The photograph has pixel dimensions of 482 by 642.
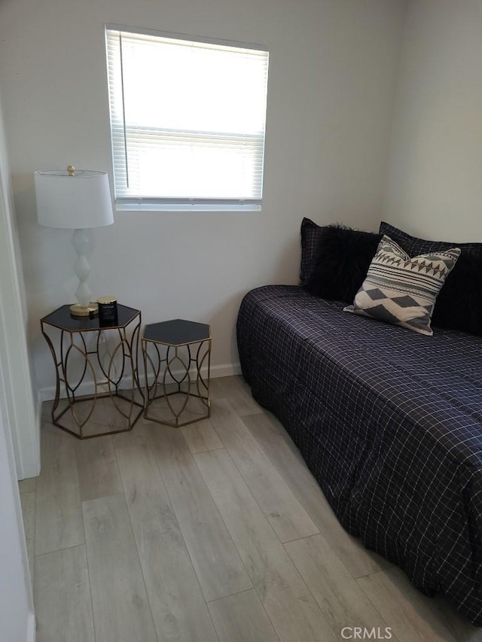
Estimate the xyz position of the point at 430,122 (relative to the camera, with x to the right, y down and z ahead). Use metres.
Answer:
(1.09, -1.15, 2.53)

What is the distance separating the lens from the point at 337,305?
8.24 ft

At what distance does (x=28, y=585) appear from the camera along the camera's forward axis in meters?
1.27

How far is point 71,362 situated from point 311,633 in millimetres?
1805

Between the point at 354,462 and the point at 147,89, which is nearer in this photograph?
the point at 354,462

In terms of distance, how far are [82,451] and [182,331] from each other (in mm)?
765

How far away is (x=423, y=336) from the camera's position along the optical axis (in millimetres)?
2105

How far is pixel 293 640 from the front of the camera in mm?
1295

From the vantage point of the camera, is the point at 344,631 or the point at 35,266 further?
the point at 35,266

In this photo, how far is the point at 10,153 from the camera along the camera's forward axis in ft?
6.88

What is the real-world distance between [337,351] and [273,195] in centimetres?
120

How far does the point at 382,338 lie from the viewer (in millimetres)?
2043

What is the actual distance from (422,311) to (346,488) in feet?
3.19

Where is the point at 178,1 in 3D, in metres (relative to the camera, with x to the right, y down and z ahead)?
(-0.31, -1.59, 2.18)

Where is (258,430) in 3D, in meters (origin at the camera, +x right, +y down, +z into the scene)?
(0.09, 0.58, 2.33)

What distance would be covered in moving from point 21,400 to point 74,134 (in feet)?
4.32

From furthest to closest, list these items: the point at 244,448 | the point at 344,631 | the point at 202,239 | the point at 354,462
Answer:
the point at 202,239
the point at 244,448
the point at 354,462
the point at 344,631

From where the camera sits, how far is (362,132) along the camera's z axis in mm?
2752

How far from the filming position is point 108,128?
2.24 m

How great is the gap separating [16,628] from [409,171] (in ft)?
9.31

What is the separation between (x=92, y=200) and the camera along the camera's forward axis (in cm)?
198

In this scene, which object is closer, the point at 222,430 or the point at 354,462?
the point at 354,462

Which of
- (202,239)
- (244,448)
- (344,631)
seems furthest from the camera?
(202,239)
